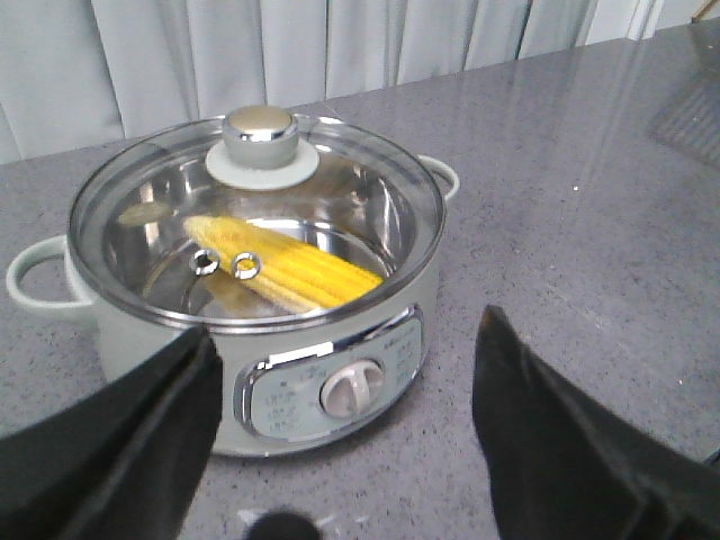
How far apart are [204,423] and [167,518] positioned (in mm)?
17

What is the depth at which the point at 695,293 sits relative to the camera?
1.688ft

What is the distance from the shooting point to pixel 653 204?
0.630m

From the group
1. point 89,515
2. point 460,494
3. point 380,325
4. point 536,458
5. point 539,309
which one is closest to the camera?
point 89,515

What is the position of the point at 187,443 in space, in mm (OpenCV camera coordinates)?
(-29, 33, 93)

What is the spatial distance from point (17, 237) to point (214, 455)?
32.2 centimetres

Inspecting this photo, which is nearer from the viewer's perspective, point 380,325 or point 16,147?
point 380,325

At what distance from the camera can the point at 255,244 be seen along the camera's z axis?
394 mm

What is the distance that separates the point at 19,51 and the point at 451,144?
50.1cm

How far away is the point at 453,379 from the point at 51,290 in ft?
1.146

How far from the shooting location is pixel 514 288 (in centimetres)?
51.0

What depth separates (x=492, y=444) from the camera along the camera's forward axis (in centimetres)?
10.4

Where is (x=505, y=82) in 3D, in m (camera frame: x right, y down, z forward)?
(0.234, -0.263, 0.897)

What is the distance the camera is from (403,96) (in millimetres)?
841

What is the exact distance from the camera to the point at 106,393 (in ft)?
0.271

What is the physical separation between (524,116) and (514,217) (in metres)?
0.265

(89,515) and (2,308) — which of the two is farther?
(2,308)

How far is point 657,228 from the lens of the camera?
0.593 meters

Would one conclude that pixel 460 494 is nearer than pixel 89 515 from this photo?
No

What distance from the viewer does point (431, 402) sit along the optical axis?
40.7 cm

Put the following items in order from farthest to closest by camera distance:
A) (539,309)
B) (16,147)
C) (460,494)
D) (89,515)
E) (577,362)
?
(16,147) > (539,309) > (577,362) > (460,494) > (89,515)

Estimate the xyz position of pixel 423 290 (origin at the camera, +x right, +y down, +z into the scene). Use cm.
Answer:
(3.7, 2.7, 32.9)

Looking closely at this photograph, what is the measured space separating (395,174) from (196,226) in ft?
0.517
